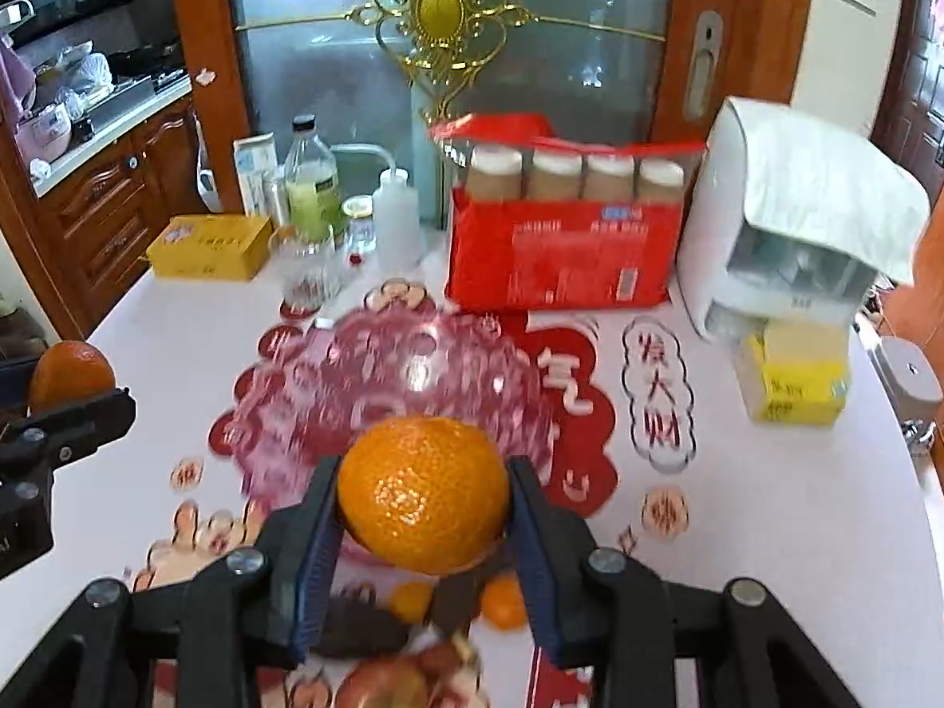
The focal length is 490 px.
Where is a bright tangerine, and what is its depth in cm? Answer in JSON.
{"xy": [424, 494], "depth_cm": 9.8}
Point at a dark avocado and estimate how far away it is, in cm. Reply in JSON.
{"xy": [363, 630], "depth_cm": 30.0}
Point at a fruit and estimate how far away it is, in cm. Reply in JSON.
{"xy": [69, 376], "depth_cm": 13.9}
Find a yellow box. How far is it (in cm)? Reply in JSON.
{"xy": [211, 247], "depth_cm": 63.8}
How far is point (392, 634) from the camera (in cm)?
30.5
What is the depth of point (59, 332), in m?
1.19
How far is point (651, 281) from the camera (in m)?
0.56
